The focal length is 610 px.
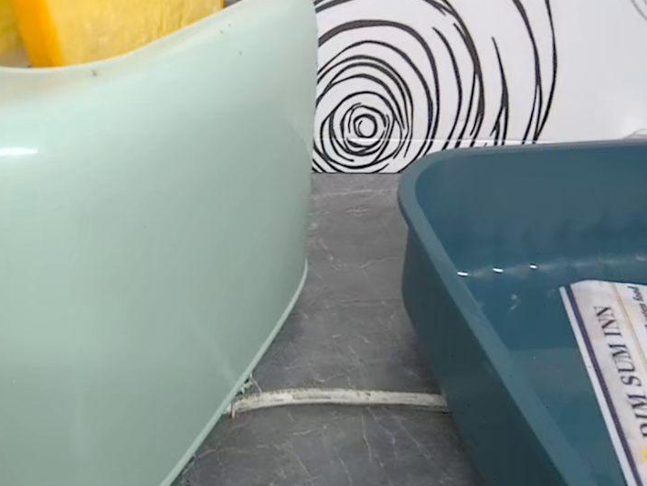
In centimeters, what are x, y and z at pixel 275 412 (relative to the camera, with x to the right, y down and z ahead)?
(-2.5, 7.3, 28.8)

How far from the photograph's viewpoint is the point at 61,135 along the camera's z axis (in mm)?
145

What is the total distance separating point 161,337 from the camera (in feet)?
0.655

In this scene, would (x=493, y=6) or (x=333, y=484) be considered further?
(x=493, y=6)

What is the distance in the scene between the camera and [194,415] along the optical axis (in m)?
0.237

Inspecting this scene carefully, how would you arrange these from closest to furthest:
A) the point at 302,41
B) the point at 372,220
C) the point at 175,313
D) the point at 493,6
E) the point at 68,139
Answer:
1. the point at 68,139
2. the point at 175,313
3. the point at 302,41
4. the point at 372,220
5. the point at 493,6

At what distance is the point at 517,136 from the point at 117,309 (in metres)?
0.453

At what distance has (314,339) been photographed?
1.094 feet

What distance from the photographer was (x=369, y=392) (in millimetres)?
304

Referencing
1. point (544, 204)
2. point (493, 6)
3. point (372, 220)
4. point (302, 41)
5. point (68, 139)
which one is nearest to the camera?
point (68, 139)

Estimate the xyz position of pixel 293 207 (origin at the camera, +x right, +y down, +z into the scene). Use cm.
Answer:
(-1.6, -1.6, 29.0)

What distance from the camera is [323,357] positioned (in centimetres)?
32.2

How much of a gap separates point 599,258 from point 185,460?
0.861ft

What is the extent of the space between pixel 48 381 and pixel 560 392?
23.6cm

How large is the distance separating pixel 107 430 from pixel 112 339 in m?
0.033

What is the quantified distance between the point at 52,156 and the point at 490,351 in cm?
15.7

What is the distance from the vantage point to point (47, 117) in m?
0.145

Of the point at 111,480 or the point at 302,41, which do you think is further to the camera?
the point at 302,41

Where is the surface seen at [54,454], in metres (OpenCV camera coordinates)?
(-0.084, 0.062, 0.180)

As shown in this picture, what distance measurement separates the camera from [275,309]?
0.969ft

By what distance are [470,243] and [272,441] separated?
0.150 metres

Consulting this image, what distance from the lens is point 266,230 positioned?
26.2cm

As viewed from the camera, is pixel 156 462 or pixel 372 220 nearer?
pixel 156 462
